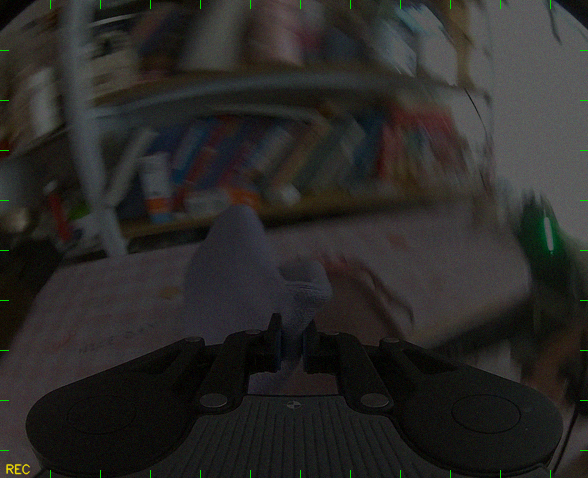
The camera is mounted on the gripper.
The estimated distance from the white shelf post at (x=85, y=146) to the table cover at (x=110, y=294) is 28 centimeters.
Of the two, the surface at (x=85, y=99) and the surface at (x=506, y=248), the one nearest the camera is the surface at (x=85, y=99).
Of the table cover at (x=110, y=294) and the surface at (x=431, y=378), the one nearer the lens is the surface at (x=431, y=378).
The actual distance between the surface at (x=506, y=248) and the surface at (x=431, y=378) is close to 55 centimeters.
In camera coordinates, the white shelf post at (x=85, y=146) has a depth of 38 centimeters.
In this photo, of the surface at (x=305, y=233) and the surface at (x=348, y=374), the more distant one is the surface at (x=305, y=233).
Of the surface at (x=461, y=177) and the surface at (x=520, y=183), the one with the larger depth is the surface at (x=461, y=177).
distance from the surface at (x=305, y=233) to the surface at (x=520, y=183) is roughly 50 centimeters
